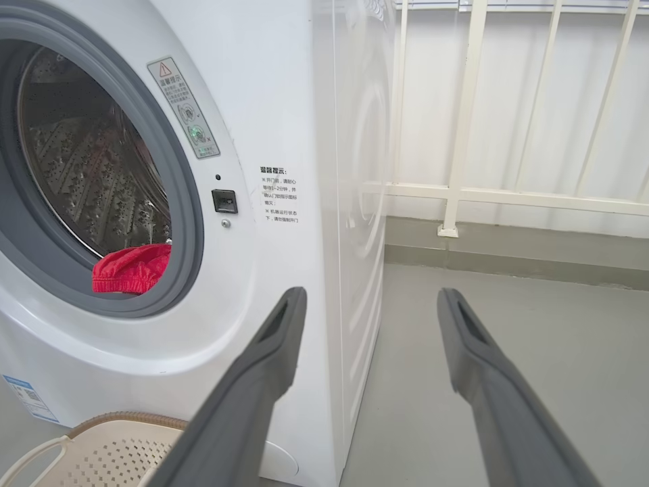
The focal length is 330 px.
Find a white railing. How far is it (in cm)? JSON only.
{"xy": [450, 191], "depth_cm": 122.6}
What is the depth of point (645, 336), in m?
0.877
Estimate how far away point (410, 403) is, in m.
0.693
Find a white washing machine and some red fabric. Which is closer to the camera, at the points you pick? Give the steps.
White washing machine: at (159, 120), depth ≈ 29.1 cm
Red fabric: at (128, 271), depth ≈ 40.2 cm
Comparison: 29.1 < 40.2
Answer: white washing machine
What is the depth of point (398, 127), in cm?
117.9
